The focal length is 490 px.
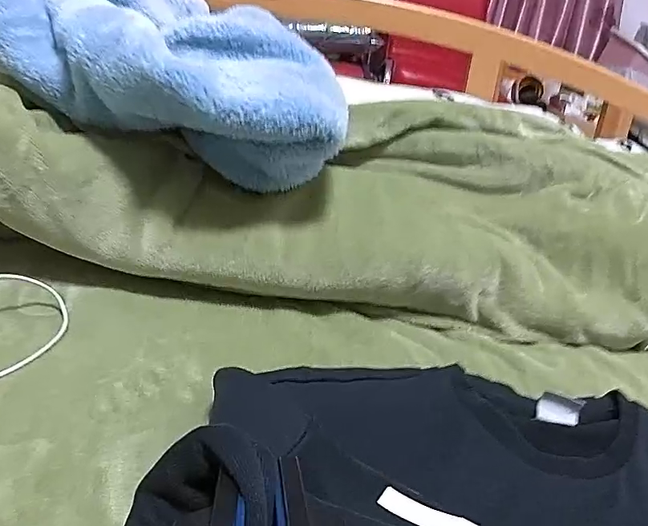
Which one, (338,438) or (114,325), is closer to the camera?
(338,438)

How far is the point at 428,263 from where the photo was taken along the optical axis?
0.401m

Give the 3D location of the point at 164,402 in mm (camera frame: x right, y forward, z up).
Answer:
(-100, 290, -87)

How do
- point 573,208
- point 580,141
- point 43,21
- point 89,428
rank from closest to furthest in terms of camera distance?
point 89,428
point 43,21
point 573,208
point 580,141

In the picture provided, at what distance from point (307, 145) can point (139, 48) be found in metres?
0.144

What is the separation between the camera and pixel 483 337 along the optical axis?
1.331 feet

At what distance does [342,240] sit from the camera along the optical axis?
401mm

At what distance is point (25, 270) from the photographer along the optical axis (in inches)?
15.06

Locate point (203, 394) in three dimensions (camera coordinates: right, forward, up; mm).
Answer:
(-77, 303, -84)

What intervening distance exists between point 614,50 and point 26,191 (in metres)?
2.286

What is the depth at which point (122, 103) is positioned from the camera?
34.4cm

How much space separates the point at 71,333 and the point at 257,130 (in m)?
0.200

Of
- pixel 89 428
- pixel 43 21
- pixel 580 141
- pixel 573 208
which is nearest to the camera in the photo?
pixel 89 428

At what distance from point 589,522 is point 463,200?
0.311 m

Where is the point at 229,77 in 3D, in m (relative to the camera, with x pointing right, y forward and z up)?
(-0.066, 0.347, 0.141)

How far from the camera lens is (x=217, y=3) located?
0.731 m

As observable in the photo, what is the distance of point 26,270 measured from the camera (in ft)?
1.256

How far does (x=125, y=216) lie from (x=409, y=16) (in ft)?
1.977

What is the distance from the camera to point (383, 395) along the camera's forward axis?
32.0 cm

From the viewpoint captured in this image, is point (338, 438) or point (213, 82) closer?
point (338, 438)

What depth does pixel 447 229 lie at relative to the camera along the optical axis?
1.399ft

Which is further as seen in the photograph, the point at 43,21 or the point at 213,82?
the point at 43,21

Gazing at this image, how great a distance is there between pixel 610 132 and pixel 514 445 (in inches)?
29.56
